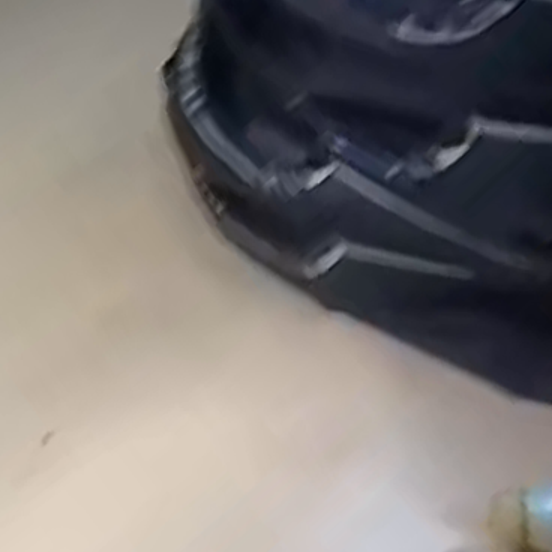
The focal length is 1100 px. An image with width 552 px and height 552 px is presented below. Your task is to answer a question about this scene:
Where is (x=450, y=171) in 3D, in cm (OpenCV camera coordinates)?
(8.2, -4.9, 50.8)

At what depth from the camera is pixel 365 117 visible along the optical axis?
0.552 m

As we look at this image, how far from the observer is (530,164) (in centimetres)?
48.7

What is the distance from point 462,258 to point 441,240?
1.5cm

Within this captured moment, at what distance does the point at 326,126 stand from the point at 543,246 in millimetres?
133

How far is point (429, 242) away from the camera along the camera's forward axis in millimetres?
540

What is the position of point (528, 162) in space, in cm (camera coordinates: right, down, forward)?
(11.4, -5.1, 48.7)

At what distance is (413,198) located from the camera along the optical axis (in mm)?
525

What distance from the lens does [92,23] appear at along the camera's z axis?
1.104 m

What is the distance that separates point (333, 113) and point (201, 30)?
0.111 m

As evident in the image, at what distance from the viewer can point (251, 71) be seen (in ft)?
1.984

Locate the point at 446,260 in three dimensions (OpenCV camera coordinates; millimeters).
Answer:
(85, -8, 542)

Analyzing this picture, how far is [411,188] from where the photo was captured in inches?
20.71

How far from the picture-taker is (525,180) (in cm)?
49.3

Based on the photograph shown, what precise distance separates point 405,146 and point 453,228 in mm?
48

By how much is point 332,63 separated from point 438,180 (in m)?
0.093

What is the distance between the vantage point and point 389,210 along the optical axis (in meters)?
0.534
